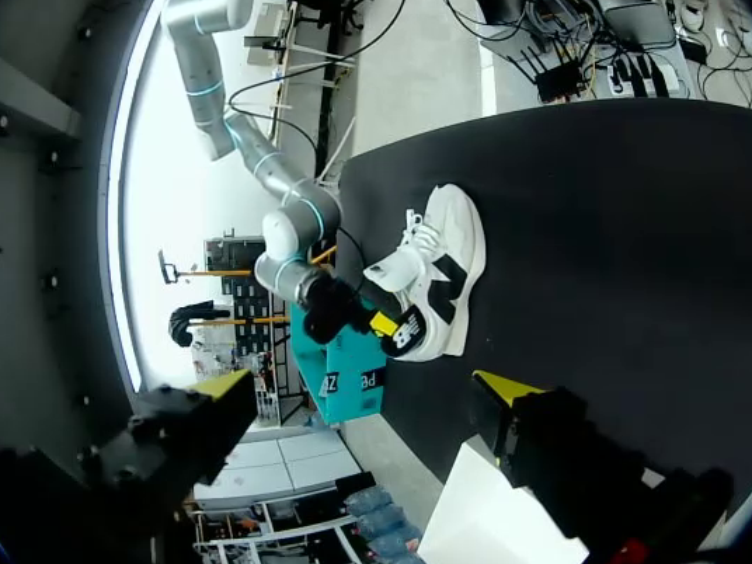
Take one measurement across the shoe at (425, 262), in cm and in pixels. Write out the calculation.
Real size ~ 24.1 cm
Endpoints: (425, 209), (425, 359)
Size in the image = 359 - 209 = 150 px
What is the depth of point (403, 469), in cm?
200.9
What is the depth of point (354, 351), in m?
0.66
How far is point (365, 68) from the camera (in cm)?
243.7
